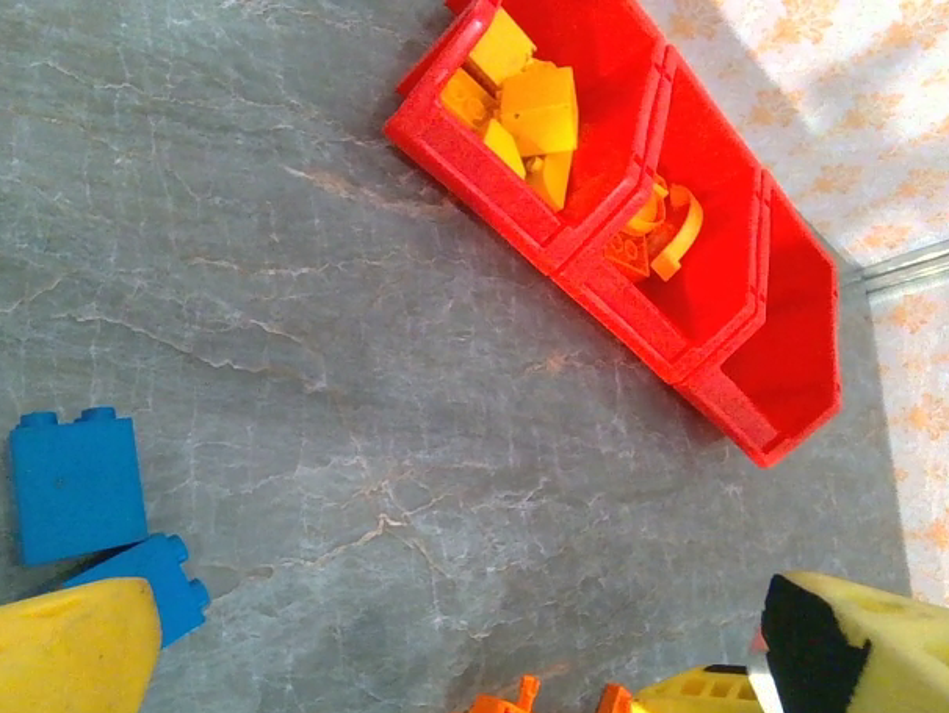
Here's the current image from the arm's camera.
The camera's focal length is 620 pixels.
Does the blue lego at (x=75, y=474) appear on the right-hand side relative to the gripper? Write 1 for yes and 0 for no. 0
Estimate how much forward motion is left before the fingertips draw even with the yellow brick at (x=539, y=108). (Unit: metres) 0.30 m.
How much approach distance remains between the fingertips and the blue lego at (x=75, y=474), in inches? 3 in.
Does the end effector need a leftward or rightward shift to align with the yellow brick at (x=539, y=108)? Right.
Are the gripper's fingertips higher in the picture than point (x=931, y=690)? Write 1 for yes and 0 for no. 1.
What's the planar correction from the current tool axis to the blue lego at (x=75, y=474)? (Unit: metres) Left: 0.11 m, down: 0.03 m.
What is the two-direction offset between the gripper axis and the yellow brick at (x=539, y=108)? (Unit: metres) Right: 0.04 m, up: 0.06 m.
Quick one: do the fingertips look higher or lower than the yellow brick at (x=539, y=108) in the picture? Lower.
